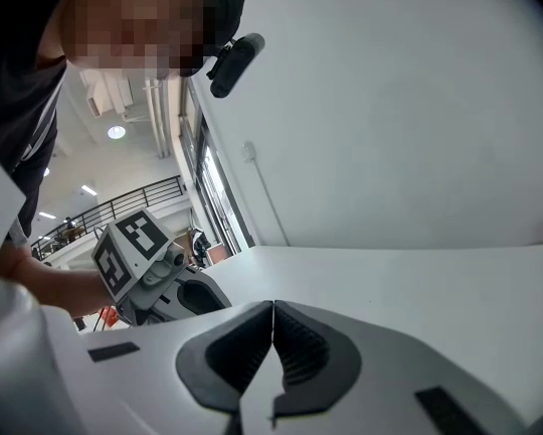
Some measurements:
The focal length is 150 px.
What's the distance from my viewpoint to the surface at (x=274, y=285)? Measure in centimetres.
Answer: 32.5 centimetres
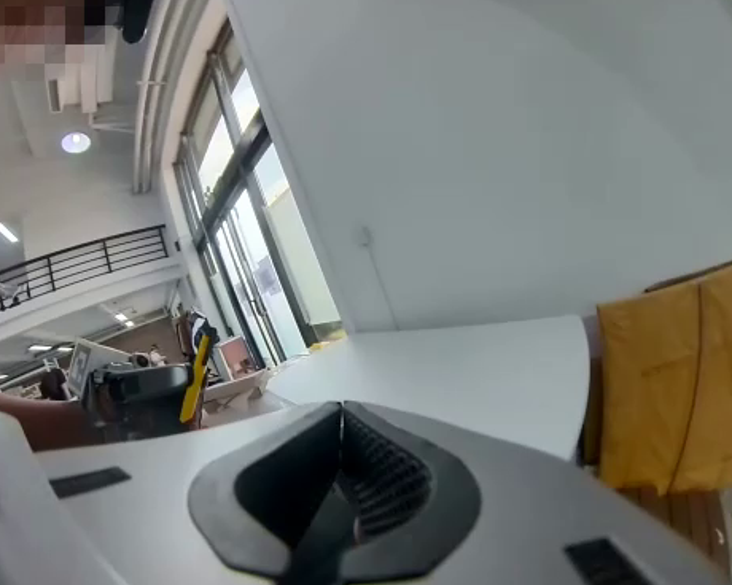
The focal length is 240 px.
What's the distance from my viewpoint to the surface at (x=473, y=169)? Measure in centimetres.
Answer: 80.5 centimetres
